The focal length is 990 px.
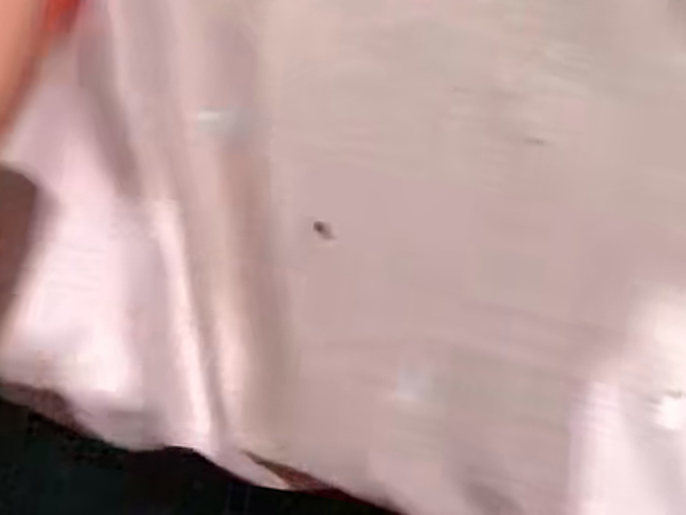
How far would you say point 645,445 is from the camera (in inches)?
11.71

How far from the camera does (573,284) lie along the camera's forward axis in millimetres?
296

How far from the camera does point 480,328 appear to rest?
30.1 cm

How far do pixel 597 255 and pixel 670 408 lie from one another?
4.7 centimetres

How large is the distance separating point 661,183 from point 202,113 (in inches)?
5.20

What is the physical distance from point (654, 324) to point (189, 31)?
158mm

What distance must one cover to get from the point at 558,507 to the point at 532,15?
14.1 centimetres

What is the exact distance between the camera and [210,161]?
0.291 meters

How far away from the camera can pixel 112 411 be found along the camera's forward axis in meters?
0.303

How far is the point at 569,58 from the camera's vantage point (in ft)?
0.939

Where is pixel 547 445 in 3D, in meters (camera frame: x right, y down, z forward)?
(0.058, 0.053, 0.300)

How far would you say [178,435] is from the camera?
297 millimetres

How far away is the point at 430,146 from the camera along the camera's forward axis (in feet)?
0.972

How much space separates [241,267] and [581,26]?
4.75 inches

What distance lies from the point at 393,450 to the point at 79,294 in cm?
10.5

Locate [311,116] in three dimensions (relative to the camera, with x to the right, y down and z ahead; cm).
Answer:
(-0.9, -4.2, 29.4)

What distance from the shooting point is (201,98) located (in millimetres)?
288

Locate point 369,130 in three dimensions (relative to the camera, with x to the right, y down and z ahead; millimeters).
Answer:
(8, -38, 296)
